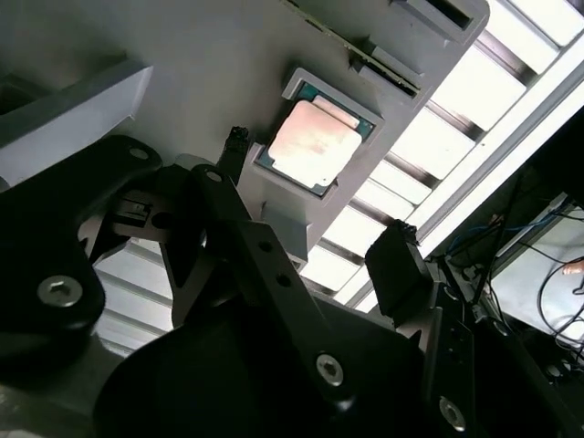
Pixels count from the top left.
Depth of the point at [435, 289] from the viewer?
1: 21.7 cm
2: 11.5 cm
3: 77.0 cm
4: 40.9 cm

2

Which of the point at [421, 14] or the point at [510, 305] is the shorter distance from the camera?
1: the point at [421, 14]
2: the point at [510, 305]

1

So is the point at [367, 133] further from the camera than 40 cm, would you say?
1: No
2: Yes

1

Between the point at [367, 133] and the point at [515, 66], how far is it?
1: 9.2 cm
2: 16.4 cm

1

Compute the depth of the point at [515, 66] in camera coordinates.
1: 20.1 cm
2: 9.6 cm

1

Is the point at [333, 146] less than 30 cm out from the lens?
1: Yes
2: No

1

